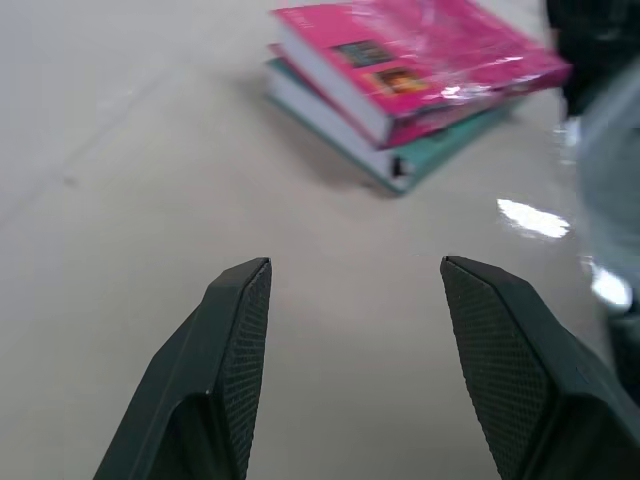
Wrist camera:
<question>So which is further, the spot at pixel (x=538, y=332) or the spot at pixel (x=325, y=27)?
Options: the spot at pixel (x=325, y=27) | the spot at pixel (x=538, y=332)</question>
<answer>the spot at pixel (x=325, y=27)</answer>
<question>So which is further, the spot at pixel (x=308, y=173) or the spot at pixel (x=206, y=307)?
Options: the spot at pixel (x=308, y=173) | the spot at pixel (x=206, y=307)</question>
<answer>the spot at pixel (x=308, y=173)</answer>
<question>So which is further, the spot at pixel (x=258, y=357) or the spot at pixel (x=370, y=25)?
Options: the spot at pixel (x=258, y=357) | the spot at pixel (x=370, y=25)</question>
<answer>the spot at pixel (x=370, y=25)</answer>
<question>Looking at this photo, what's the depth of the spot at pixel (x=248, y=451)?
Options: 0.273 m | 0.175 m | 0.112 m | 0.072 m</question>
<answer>0.072 m</answer>
